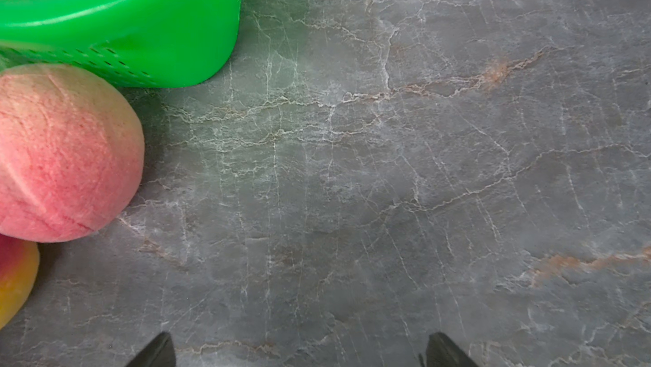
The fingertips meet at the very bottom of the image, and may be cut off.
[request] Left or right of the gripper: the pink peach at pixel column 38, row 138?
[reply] left
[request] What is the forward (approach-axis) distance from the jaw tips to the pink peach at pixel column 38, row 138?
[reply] 5cm
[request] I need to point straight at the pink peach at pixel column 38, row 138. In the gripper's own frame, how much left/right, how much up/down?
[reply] left: 10cm / up: 5cm
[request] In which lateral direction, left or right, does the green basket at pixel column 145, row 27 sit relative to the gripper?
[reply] left
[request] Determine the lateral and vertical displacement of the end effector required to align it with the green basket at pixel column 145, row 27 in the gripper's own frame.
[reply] left: 5cm / up: 9cm
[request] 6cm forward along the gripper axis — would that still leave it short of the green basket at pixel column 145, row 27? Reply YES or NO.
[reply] NO
